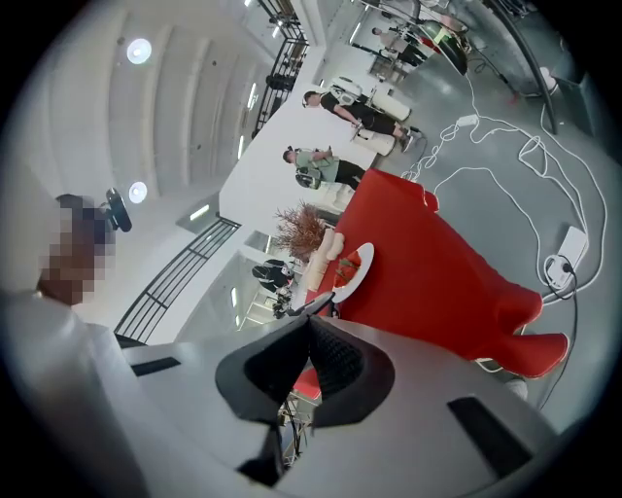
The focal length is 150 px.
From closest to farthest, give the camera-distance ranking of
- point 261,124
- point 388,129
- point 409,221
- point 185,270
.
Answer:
point 409,221
point 388,129
point 185,270
point 261,124

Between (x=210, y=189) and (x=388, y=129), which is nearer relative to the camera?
(x=388, y=129)

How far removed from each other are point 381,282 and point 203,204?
5.895 metres

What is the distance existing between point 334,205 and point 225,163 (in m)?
5.034

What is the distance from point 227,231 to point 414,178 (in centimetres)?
465.1

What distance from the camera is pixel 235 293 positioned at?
432.8 centimetres

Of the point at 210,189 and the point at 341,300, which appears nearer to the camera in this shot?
the point at 341,300

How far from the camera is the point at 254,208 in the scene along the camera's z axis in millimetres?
3726

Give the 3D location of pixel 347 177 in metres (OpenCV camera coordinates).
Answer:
(0.565, -1.070, 2.127)

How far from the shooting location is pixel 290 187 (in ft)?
10.580

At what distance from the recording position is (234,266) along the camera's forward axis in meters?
3.799

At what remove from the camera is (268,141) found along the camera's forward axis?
275.6 cm

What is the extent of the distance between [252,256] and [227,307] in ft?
6.627

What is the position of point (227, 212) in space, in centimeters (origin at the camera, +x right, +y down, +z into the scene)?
(-246.5, -100.5, 396.8)

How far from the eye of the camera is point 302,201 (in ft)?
11.010

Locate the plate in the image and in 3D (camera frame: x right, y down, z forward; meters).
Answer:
(366, 253), at (0.117, 0.015, 0.296)

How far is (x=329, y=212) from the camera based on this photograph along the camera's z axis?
327.8 cm

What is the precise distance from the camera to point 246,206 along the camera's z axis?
3740 mm
